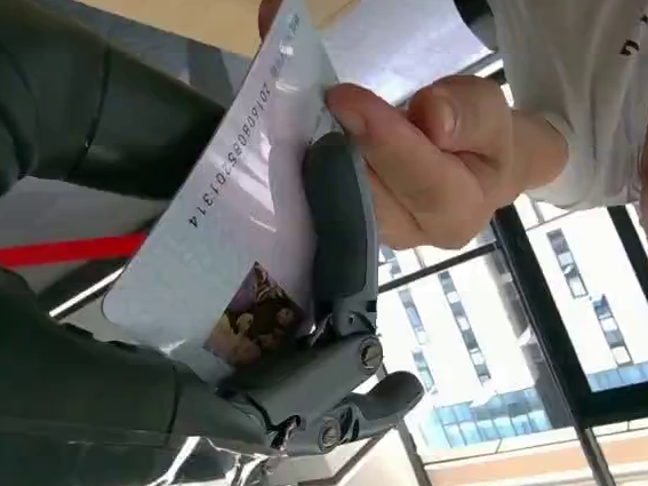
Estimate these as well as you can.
| estimated depth of the spot at (448, 401) | 12.9 feet |
| estimated depth of the spot at (380, 457) | 11.9 feet |
| estimated depth of the spot at (204, 15) | 1.8 feet |
